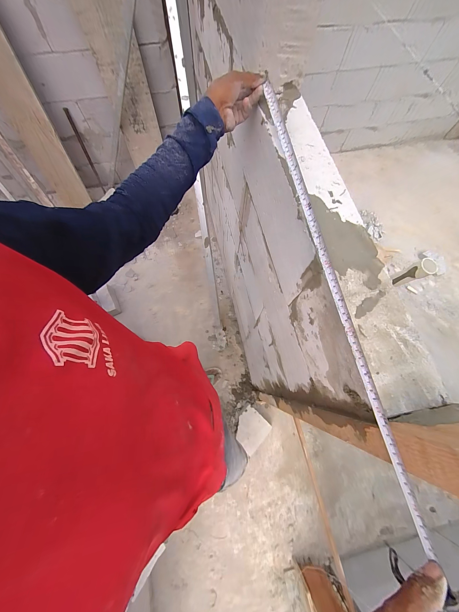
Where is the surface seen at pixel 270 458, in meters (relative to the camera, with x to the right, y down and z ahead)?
(0.229, 0.844, 1.257)

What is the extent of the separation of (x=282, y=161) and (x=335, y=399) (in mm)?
438

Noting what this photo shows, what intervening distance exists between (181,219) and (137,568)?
181.7 centimetres

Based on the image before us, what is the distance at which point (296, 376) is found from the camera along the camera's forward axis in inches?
23.12

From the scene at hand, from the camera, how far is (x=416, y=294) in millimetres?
1547

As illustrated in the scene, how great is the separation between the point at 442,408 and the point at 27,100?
80.22 inches

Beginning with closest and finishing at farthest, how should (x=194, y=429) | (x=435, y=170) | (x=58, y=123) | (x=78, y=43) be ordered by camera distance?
(x=194, y=429)
(x=78, y=43)
(x=58, y=123)
(x=435, y=170)

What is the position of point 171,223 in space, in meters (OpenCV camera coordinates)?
(-0.447, -0.635, 1.749)

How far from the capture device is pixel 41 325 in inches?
8.36

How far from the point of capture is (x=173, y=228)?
1.747 m

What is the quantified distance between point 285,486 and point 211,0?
190.2 centimetres

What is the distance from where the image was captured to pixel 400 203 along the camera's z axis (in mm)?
1716

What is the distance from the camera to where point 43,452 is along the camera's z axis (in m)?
0.165

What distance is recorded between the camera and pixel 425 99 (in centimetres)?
160.3

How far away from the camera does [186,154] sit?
1.342ft

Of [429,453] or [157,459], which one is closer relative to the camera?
[429,453]

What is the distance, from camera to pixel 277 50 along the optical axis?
0.399 metres

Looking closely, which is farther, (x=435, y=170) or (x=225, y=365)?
(x=435, y=170)

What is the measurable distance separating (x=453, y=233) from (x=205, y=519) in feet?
7.873

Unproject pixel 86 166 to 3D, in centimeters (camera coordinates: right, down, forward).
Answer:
(-106.1, -103.5, 168.3)

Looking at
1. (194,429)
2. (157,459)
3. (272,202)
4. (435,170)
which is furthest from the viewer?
(435,170)

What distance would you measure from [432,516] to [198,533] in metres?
1.210

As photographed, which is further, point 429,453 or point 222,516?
point 222,516
